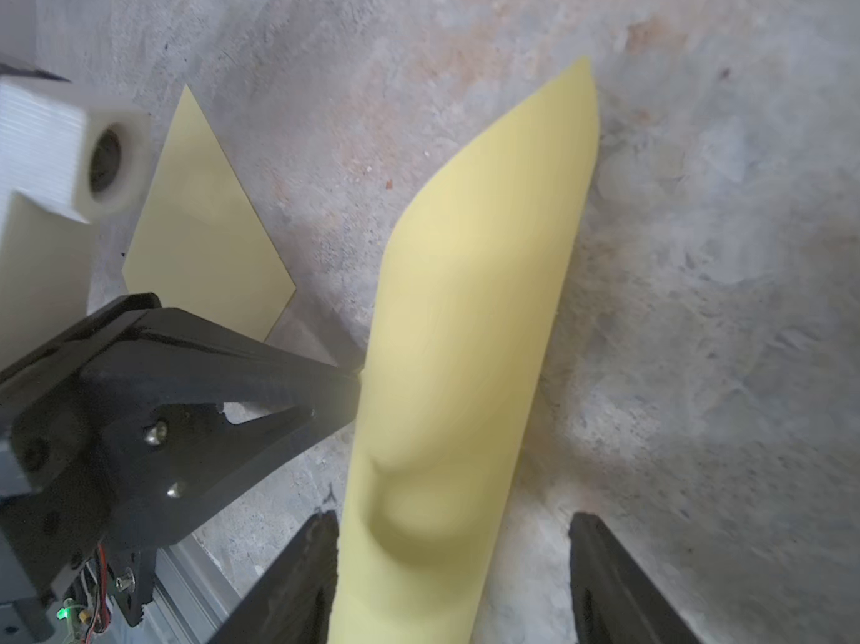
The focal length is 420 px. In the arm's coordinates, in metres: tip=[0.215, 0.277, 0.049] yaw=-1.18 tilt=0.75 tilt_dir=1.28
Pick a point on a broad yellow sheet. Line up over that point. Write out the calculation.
Broad yellow sheet: pixel (201, 258)
Going straight down, the gripper lands at: (530, 471)
Gap right in the image ~ -0.201 m
Gap up in the image ~ 0.064 m
Image right, in the arm's axes = (cos(yaw), sin(yaw)) = (cos(-1.18), sin(-1.18)) = (0.381, -0.925)
Image up, in the arm's axes = (-sin(yaw), cos(yaw)) = (0.925, 0.381)
Move = gap right * image right + gap up * image up = -0.201 * (0.381, -0.925) + 0.064 * (0.925, 0.381) = (-0.017, 0.210) m
Target = tip + move = (0.215, 0.277) + (-0.017, 0.210) = (0.198, 0.487) m
Length of the move = sqrt((-0.017)**2 + 0.210**2) = 0.211 m
Already lined up (within 0.02 m)? 0.211 >= 0.02, so no
